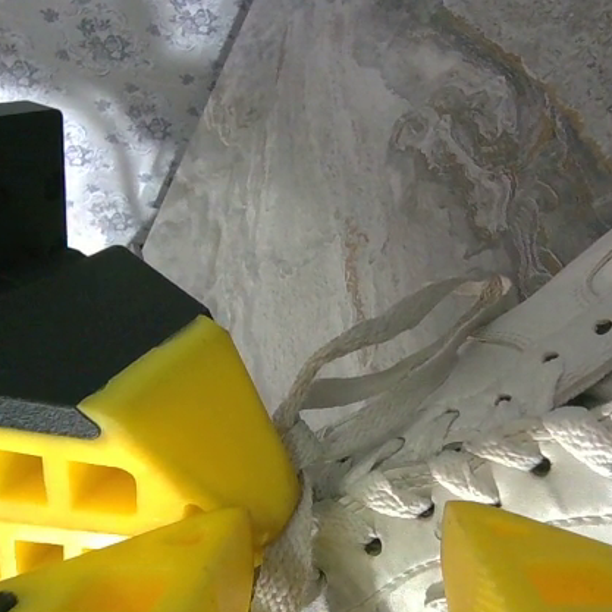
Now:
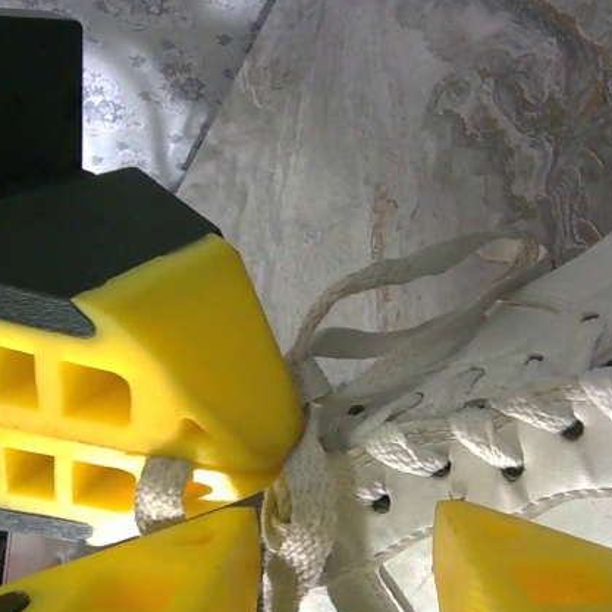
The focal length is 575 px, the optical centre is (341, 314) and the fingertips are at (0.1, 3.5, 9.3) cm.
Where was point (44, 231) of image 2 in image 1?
[44, 328]
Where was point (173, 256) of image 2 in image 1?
[167, 345]
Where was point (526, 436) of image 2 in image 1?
[499, 475]
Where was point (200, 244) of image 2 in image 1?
[191, 328]
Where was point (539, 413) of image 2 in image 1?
[509, 453]
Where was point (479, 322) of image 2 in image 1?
[452, 362]
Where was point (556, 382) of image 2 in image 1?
[523, 424]
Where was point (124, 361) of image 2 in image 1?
[128, 457]
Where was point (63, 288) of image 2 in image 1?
[68, 393]
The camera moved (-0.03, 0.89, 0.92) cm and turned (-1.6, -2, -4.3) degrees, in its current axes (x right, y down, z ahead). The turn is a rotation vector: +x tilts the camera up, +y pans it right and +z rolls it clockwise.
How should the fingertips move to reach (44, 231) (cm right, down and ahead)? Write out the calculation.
Match in image 1: (44, 328)
Lens distortion: small
Corrected for the turn = (44, 328) rotated by (1.6, 2, 4.3) degrees = (69, 291)
Parallax in y = 291 − 231 = 60 px
Pixels from centre = 291 − 314 = -23 px
Depth = (focal length × move down − pixels from centre × move ahead) / parallax = (575 × 0.89 − (-23) × 0.92) / 60 = (511.75 − (-21.16)) / 60 = 532.91 / 60 = 8.9 cm
Right of the camera = (x − centre x) × depth / focal length = (44 − 341) × 8.9 / 575 = -4.6 cm
Down from the camera = (y − centre y) × depth / focal length = (231 − 314) × 8.9 / 575 = -1.3 cm
From the fingertips = (right, down, depth) − fingertips = (-4.6, -1.3, 8.9) − (0.1, 3.5, 9.3) = (-4.7, -4.8, -0.4) cm
Would closing now pinch that exact spot? no
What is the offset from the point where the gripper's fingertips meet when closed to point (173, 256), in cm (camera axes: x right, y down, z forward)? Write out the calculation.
Match in image 1: (167, 345)
Lens distortion: small
Corrected for the turn = (167, 345) rotated by (1.6, 2, 4.3) degrees = (188, 316)
Parallax in y = 316 − 256 = 60 px
Pixels from centre = 316 − 314 = 2 px
Depth = (focal length × move down − pixels from centre × move ahead) / parallax = (575 × 0.89 − 2 × 0.92) / 60 = (511.75 − 1.84) / 60 = 509.91 / 60 = 8.5 cm
Right of the camera = (x − centre x) × depth / focal length = (173 − 341) × 8.5 / 575 = -2.5 cm
Down from the camera = (y − centre y) × depth / focal length = (256 − 314) × 8.5 / 575 = -0.9 cm
From the fingertips = (right, down, depth) − fingertips = (-2.5, -0.9, 8.5) − (0.1, 3.5, 9.3) = (-2.6, -4.4, -0.8) cm
Would closing now pinch that exact spot? no
